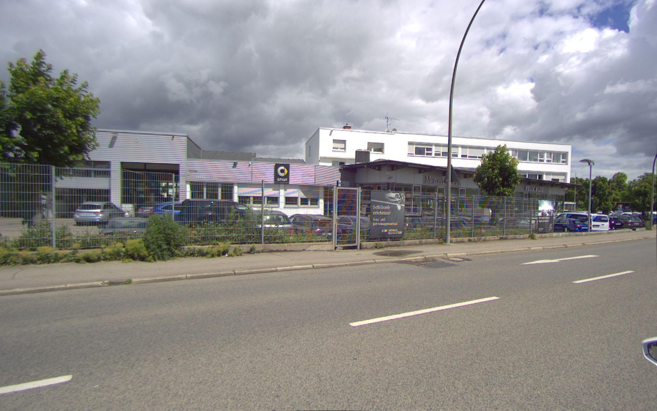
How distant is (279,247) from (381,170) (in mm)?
19627

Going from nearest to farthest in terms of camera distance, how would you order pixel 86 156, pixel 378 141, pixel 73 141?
pixel 73 141 → pixel 86 156 → pixel 378 141

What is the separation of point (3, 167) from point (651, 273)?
16.3 m

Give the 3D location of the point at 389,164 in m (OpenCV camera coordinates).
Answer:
(4.98, -3.56, 28.63)

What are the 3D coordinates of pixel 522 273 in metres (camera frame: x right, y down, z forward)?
(4.58, 1.50, 8.06)

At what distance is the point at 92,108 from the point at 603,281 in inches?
544

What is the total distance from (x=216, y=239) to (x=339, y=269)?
3872mm

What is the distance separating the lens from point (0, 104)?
859 centimetres

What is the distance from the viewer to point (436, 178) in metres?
32.3

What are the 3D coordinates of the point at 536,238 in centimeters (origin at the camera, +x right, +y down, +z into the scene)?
(1014, 146, 1661)

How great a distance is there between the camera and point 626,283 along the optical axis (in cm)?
703

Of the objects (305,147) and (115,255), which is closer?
(115,255)

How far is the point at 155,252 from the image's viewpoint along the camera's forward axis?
8.58m

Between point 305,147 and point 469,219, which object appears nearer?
point 469,219

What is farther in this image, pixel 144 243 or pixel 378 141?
pixel 378 141

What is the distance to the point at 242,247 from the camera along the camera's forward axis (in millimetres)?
10011

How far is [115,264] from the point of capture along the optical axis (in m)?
7.61

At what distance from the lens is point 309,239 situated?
1122 cm

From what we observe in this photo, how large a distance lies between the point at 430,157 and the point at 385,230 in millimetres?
35625

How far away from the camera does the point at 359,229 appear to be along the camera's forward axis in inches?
512

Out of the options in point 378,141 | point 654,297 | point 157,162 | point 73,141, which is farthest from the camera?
point 378,141

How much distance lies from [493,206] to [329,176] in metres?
14.1

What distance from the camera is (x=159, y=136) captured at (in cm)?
2632
